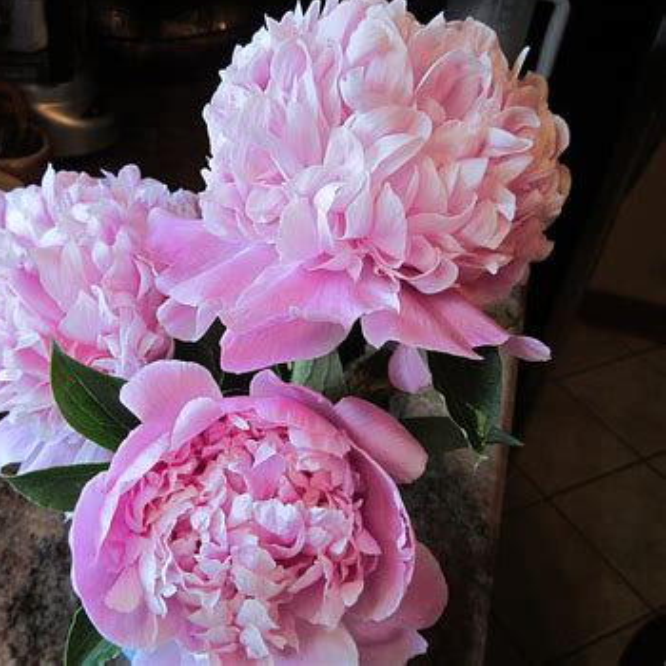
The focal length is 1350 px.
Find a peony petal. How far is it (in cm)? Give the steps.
Position in the image: (103, 575)
Endpoints: (80, 493), (128, 646)
Span in the image = sqrt((128 - 80)^2 + (646 - 493)^2) = 160 px
Actual span ≈ 6.1 cm
Distance = focal length * actual span / span in the image = 1350 * 6.1 / 160 = 51.5 cm
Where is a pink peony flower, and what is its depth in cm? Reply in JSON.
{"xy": [59, 299], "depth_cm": 56.2}
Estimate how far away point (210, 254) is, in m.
0.525
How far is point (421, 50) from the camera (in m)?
0.508
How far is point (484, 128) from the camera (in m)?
0.492
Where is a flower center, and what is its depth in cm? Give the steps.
Position in the image: (255, 535)
Endpoints: (236, 415), (274, 647)
Span in the image = sqrt((274 - 236)^2 + (647 - 415)^2) = 235 px
Actual span ≈ 8.9 cm
Distance = focal length * actual span / span in the image = 1350 * 8.9 / 235 = 51.1 cm
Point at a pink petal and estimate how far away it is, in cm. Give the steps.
Position in the image: (434, 324)
Endpoints: (362, 318), (509, 333)
Span in the image = sqrt((509 - 362)^2 + (333 - 318)^2) = 148 px
Actual span ≈ 5.3 cm
Distance = focal length * actual span / span in the image = 1350 * 5.3 / 148 = 48.3 cm
